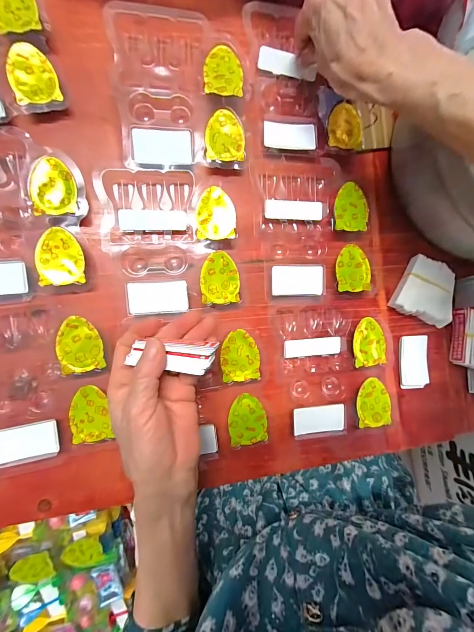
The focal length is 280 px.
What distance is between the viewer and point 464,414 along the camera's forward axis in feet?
1.122

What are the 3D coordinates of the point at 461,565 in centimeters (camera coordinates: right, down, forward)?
(13.2, 14.6, 16.4)

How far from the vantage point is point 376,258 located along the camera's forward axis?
1.072 feet

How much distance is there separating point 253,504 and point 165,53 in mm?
500

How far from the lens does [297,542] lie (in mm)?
227

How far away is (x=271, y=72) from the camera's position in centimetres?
30.1

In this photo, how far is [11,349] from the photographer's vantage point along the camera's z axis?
0.259 meters

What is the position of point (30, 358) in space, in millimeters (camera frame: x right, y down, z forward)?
(-195, 41, 263)

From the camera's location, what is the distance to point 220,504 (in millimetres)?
345

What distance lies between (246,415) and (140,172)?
0.268 metres

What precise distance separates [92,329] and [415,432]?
0.374 metres

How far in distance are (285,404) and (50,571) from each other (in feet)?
1.313

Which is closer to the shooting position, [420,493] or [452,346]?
[452,346]

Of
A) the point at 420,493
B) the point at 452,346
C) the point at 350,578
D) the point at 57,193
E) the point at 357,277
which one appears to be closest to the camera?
the point at 350,578

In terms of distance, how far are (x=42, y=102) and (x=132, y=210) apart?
12.5cm

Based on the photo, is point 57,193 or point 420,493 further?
point 420,493

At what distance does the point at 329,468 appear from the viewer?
34.9 centimetres

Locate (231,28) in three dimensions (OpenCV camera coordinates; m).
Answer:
(-0.006, -0.294, 0.285)

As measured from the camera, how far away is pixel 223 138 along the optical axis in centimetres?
28.3

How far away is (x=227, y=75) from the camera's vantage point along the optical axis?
282 mm

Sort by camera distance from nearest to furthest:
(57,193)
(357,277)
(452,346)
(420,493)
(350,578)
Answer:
(350,578), (57,193), (357,277), (452,346), (420,493)

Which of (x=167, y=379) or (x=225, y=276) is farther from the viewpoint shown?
(x=225, y=276)

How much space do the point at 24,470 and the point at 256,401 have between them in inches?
8.79
